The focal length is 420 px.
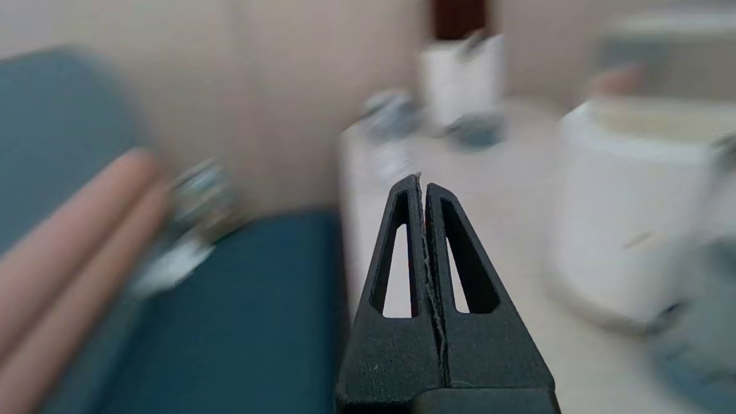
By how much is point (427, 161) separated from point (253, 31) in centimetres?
66.4

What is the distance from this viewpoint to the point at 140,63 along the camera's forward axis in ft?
4.009

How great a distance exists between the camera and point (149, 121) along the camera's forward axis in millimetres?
1302

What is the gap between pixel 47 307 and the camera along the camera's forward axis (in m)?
0.763

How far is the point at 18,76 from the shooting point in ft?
2.812

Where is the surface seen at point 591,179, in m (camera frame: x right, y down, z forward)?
(0.258, -0.033, 0.473)

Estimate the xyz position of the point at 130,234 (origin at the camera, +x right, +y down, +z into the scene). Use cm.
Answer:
(-57.6, 6.7, 102.3)

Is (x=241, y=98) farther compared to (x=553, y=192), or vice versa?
(x=241, y=98)

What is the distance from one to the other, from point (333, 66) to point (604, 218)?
1017 millimetres

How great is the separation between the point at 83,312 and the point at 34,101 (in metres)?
0.452

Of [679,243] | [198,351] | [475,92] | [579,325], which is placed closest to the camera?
[679,243]

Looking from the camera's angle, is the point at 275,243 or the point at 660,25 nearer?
the point at 660,25

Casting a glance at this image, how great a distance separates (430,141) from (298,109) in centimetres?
47.8

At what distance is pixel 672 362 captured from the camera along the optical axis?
16.65 inches

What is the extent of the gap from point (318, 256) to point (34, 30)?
0.971 m

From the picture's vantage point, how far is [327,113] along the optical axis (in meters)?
1.367

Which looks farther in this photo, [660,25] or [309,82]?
[309,82]

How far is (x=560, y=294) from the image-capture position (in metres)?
0.573

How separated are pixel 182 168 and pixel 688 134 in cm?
135.4

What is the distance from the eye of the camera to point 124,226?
101.7 cm

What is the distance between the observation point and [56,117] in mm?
935

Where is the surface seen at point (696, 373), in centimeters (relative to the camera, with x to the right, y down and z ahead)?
(32.9, 16.7, 40.5)

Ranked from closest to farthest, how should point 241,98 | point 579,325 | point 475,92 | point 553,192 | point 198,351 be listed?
1. point 579,325
2. point 553,192
3. point 198,351
4. point 475,92
5. point 241,98
